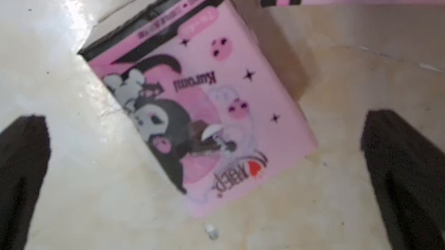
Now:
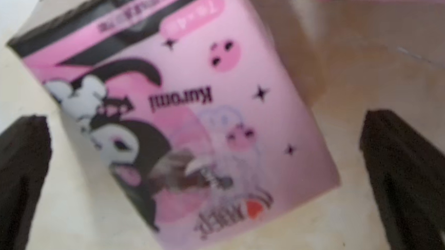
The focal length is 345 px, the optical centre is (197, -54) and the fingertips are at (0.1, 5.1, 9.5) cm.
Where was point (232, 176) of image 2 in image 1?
[235, 140]
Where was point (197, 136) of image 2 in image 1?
[208, 109]
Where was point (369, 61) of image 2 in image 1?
[339, 58]
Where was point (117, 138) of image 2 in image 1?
[153, 114]
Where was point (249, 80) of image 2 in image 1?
[240, 65]
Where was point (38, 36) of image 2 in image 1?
[98, 45]
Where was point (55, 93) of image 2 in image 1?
[110, 84]
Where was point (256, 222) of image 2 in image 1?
[257, 179]
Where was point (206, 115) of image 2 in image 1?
[213, 92]
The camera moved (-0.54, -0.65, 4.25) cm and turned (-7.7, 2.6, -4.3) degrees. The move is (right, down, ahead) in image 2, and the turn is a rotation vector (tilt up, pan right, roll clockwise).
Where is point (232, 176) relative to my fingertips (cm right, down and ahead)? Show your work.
Same point in image 1: (235, 140)
Lens distortion: small
Without the rotation = (235, 140) rotated by (7.7, -2.6, 4.3) degrees = (205, 84)
Disparity in y = 84 - 176 = -92 px
Pixels from centre = 84 - (-54) = 138 px
Depth = (focal length * move down - pixels from centre * move ahead) / disparity = (345 * (-0.65) - 138 * 4.25) / (-92) = (-224.25 - 586.5) / (-92) = -810.75 / (-92) = 8.8 cm
Right of the camera: about 0.9 cm
Down from the camera: about 5.5 cm
Offset = (right, down, depth) - fingertips = (0.9, 5.5, 8.8) - (0.1, 5.1, 9.5) = (0.8, 0.4, -0.7) cm
Is that point where the fingertips would close? yes
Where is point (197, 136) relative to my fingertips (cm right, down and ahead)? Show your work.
Same point in image 1: (208, 109)
Lens distortion: small
Without the rotation = (208, 109) rotated by (7.7, -2.6, 4.3) degrees = (182, 55)
Disparity in y = 55 - 136 = -81 px
Pixels from centre = 55 - (-54) = 109 px
Depth = (focal length * move down - pixels from centre * move ahead) / disparity = (345 * (-0.65) - 109 * 4.25) / (-81) = (-224.25 - 463.25) / (-81) = -687.5 / (-81) = 8.5 cm
Right of the camera: about 0.0 cm
Down from the camera: about 4.4 cm
Offset = (right, down, depth) - fingertips = (0.0, 4.4, 8.5) - (0.1, 5.1, 9.5) = (-0.1, -0.7, -1.0) cm
Is that point where the fingertips would close? maybe
